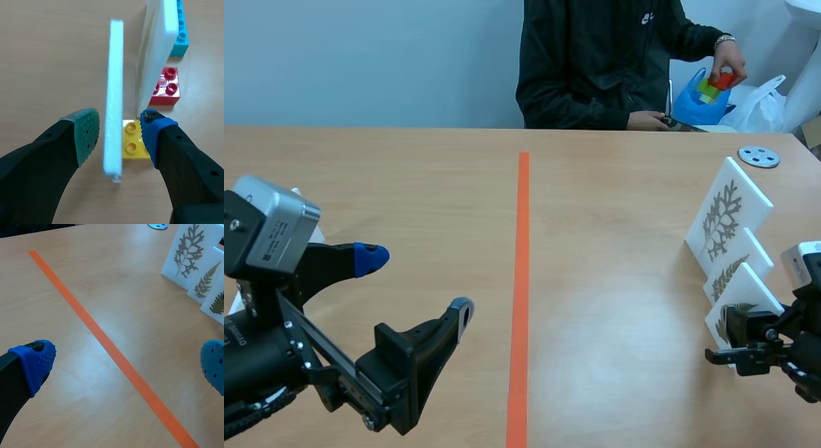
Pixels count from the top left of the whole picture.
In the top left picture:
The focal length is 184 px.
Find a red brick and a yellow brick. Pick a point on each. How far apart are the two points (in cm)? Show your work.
Red brick: at (166, 86), depth ≈ 17.1 cm
Yellow brick: at (133, 142), depth ≈ 16.1 cm
Offset in the image plane ≈ 6.0 cm
Depth offset = 17.1 - 16.1 = 1.0 cm
Distance = √(offset in the image plane² + depth offset²) = √(6.0² + 1.0²) = 6.1 cm
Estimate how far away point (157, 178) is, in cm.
16.2
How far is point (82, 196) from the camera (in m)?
0.155
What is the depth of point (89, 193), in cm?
15.6
